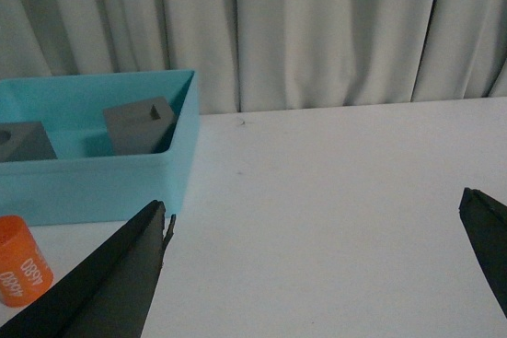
To line up with the orange cylinder, the gripper must shift left.
To bring the jaws onto the orange cylinder vertically in the wrist view, the gripper should travel 20.0 centimeters down.
